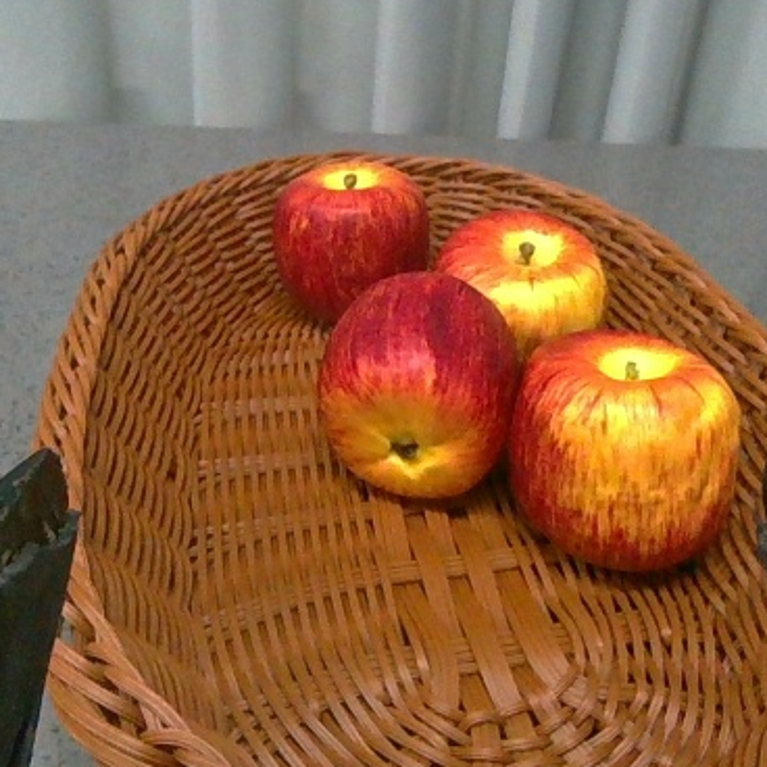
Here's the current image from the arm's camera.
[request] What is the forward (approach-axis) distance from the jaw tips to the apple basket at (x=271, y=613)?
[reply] The apple basket at (x=271, y=613) is 8.6 cm ahead.
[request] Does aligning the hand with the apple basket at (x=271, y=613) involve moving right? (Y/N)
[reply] N.
